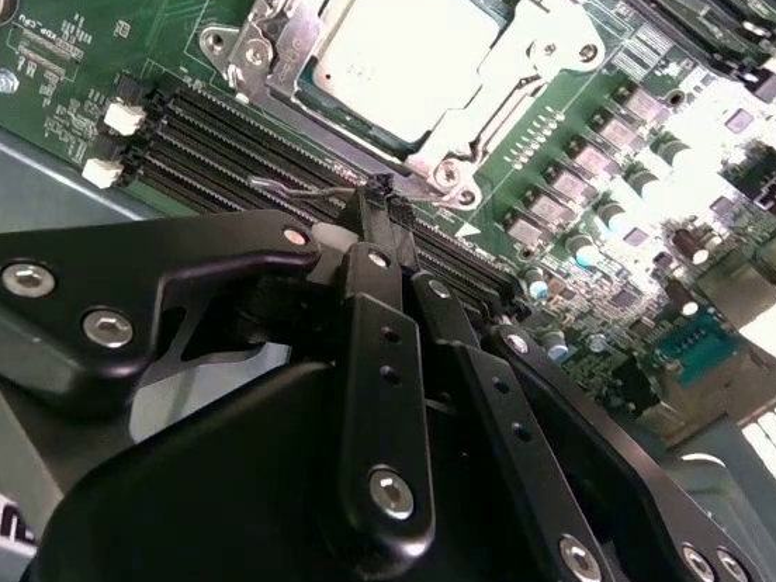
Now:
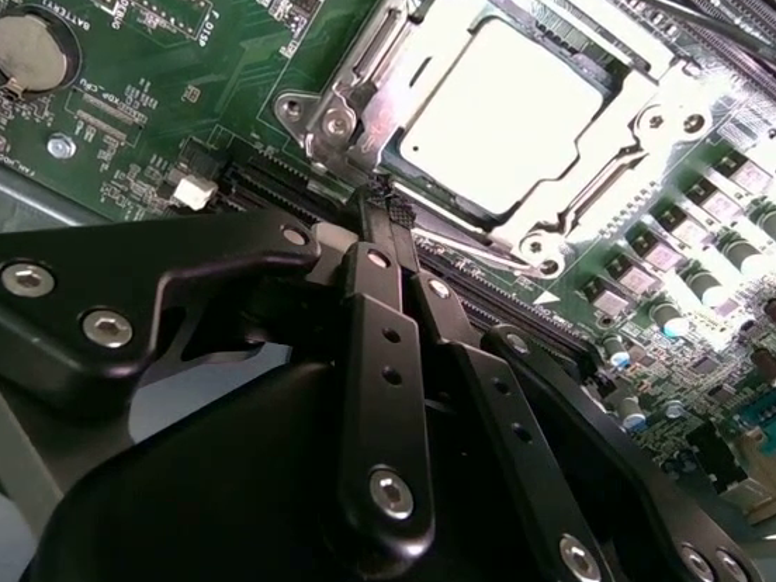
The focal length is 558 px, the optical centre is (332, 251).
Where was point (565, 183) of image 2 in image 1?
[472, 112]
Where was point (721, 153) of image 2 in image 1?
[618, 84]
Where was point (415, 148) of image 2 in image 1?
[327, 76]
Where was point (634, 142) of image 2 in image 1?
[534, 72]
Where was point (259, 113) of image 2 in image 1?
[186, 47]
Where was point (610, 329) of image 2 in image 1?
[531, 262]
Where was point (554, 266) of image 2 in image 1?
[471, 197]
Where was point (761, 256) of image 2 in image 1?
[661, 184]
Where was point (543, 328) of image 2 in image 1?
[467, 260]
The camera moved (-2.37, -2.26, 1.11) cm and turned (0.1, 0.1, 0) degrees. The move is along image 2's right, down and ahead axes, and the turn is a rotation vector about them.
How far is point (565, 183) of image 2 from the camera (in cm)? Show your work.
Same point in image 1: (472, 112)
Lens distortion: small
Without the rotation = (472, 112) rotated by (-0.1, -0.1, 0) degrees = (471, 113)
Shift in x = 471 - 565 = -94 px
Pixels from centre = 471 - 332 = 139 px
Depth = (focal length * move right - pixels from centre * move ahead) / shift = (558 * (-2.37) - 139 * 1.11) / (-94) = (-1322.46 - 154.29) / (-94) = -1476.75 / (-94) = 15.7 cm
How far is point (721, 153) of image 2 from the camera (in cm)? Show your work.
Same point in image 1: (618, 84)
Lens distortion: small
Without the rotation = (618, 84) rotated by (-0.1, -0.1, 0) degrees = (617, 85)
Shift in x = 617 - 721 = -104 px
Pixels from centre = 617 - 332 = 285 px
Depth = (focal length * move right - pixels from centre * move ahead) / shift = (558 * (-2.37) - 285 * 1.11) / (-104) = (-1322.46 - 316.35) / (-104) = -1638.81 / (-104) = 15.8 cm
